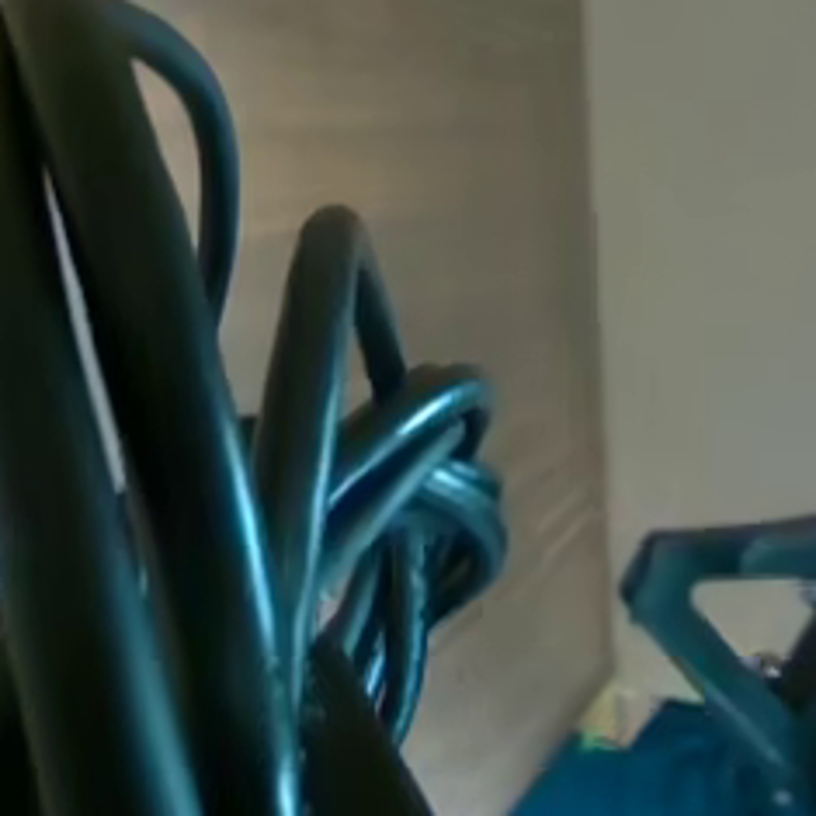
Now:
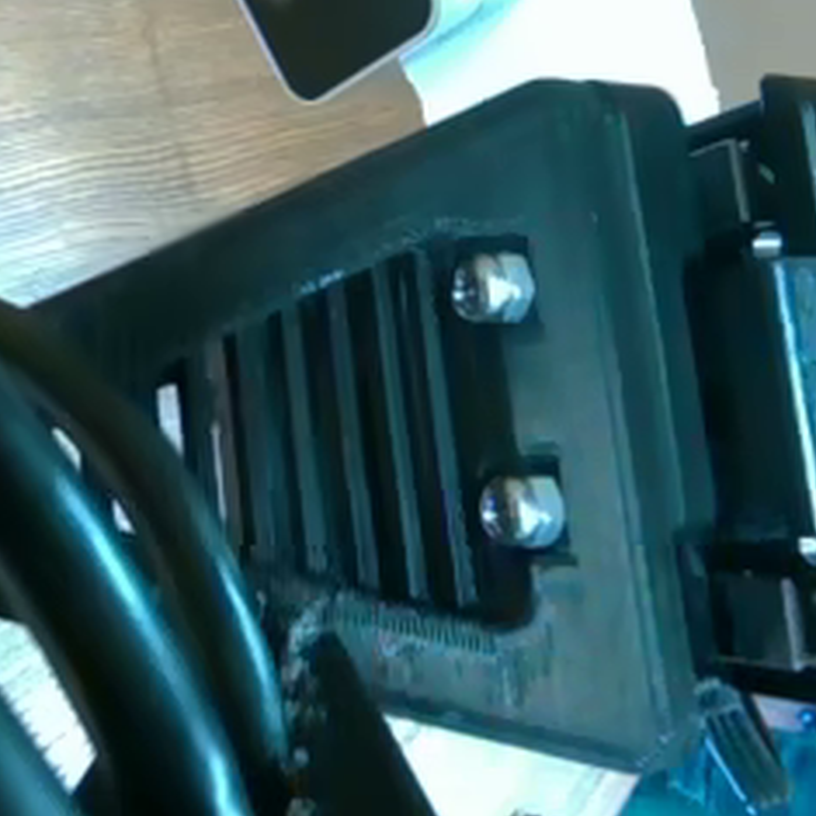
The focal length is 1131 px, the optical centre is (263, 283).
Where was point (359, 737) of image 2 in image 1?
on the gripper
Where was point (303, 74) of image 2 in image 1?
moved
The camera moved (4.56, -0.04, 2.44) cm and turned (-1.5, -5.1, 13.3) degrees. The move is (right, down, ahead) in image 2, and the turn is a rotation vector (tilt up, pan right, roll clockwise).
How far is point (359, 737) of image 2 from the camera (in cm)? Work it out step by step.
Same point in image 1: it moves with the camera, so can't triangulate
Estimated depth: about 7.2 cm
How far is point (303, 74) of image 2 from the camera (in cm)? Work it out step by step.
Same point in image 1: it moved, so can't triangulate
Estimated depth: about 17.2 cm
